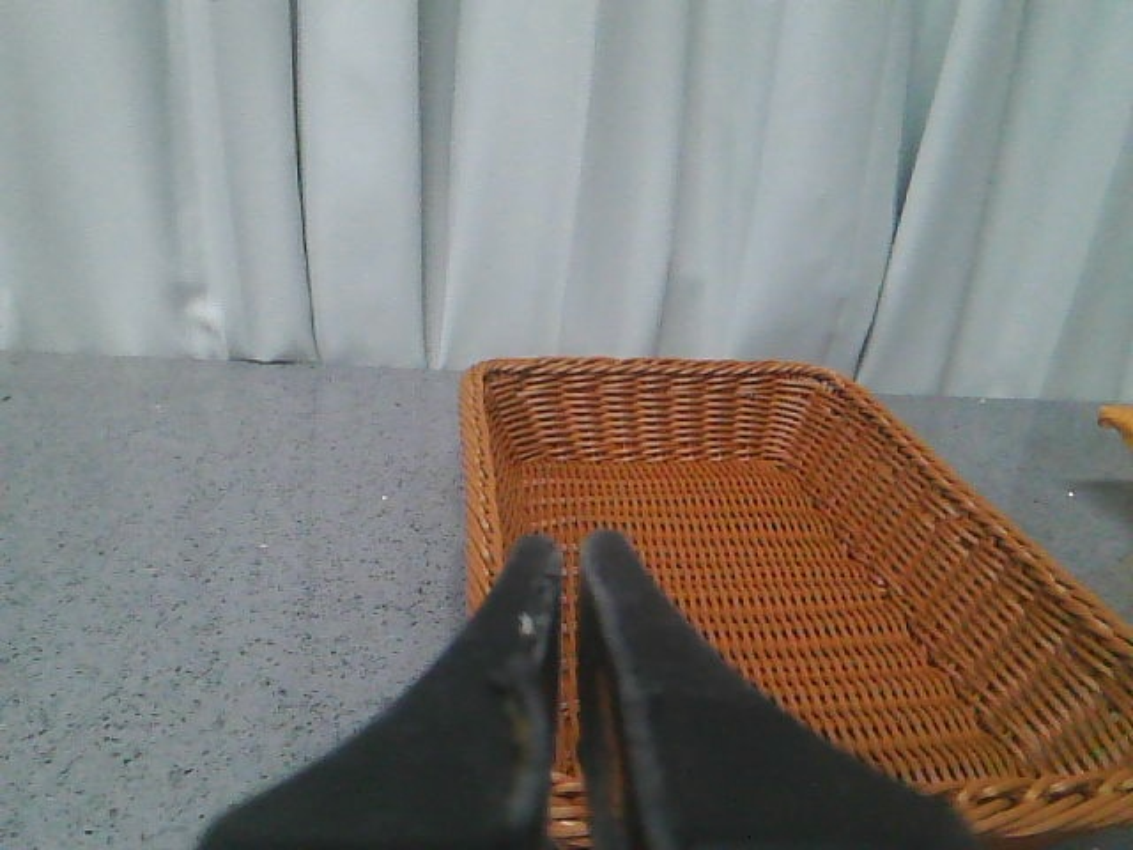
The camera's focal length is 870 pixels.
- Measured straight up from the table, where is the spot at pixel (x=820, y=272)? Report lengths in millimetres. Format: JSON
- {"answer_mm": 102}
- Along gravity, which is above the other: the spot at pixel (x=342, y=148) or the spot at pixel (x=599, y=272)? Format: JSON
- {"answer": "spot at pixel (x=342, y=148)"}
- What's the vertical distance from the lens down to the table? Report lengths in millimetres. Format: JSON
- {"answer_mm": 259}
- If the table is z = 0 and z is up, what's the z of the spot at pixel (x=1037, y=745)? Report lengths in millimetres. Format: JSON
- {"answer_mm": 26}
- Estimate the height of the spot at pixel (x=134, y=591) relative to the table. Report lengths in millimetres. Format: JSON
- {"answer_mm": 0}
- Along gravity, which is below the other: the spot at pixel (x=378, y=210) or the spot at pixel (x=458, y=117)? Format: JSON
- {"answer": "spot at pixel (x=378, y=210)"}
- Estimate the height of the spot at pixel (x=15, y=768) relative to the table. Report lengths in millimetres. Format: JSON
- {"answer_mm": 0}
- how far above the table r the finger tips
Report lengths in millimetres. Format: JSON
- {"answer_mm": 184}
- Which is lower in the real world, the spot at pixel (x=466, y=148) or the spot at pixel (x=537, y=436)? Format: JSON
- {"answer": "spot at pixel (x=537, y=436)"}
